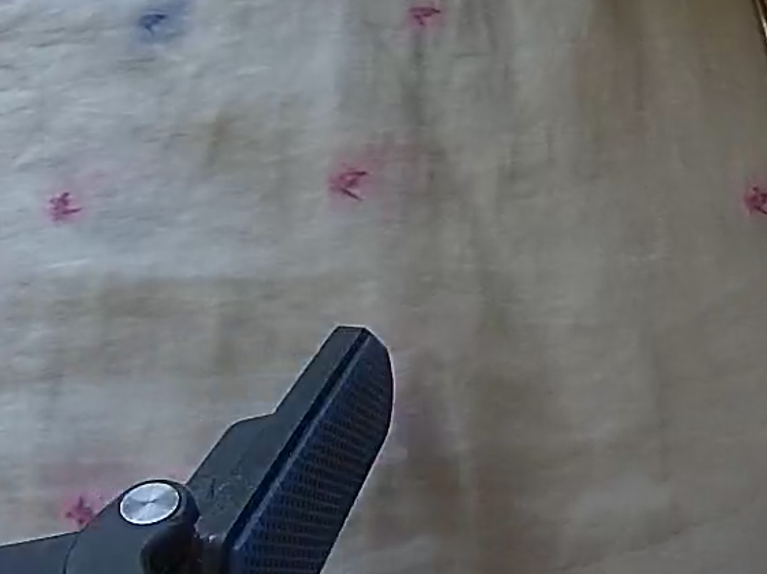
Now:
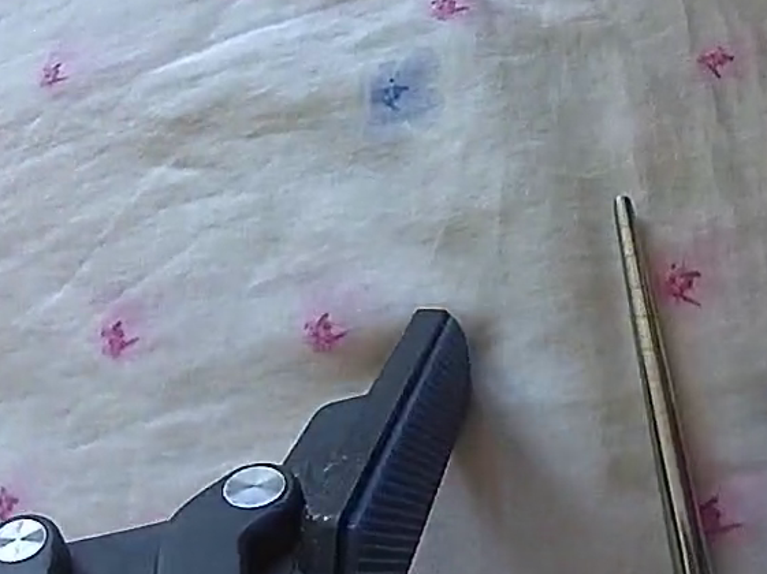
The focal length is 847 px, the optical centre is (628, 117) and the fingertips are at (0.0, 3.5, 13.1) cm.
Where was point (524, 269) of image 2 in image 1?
[224, 172]
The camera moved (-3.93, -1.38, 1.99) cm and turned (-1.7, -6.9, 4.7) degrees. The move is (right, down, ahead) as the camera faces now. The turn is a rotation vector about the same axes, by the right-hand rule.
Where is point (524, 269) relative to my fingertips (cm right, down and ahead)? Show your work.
In image 1: (224, 172)
Lens distortion: too large to triangulate
Depth ≈ 13.0 cm
Right of the camera = (x - centre x) · depth / focal length = (524 - 628) · 13.0 / 847 = -1.6 cm
Down from the camera = (y - centre y) · depth / focal length = (269 - 117) · 13.0 / 847 = 2.3 cm
From the fingertips = (right, down, depth) - fingertips = (-1.6, 2.3, 13.0) - (0.0, 3.5, 13.1) = (-1.6, -1.2, -0.1) cm
If I closed now, would that point be between the fingertips? maybe
